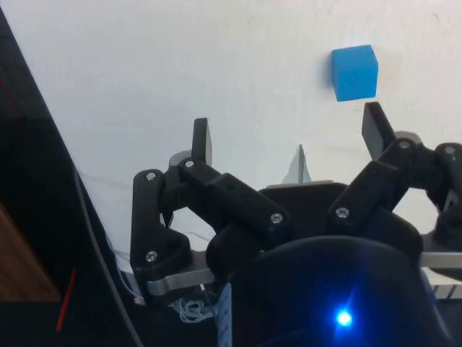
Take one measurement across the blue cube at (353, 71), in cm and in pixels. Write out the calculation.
Actual size ≈ 6.7 cm
Opposite edges: (350, 47), (358, 99)
Apparent size = √((358 - 350)² + (99 - 47)²) = 53 px
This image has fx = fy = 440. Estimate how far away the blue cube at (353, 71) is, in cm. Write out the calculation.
Distance = focal length × actual size / apparent size = 440 × 6.7 / 53 = 55.6 cm
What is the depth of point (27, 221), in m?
1.290
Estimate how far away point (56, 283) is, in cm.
117.2
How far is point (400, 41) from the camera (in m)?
0.568
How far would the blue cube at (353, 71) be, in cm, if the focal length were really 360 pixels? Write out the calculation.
Distance = focal length × actual size / apparent size = 360 × 6.7 / 53 = 45.5 cm
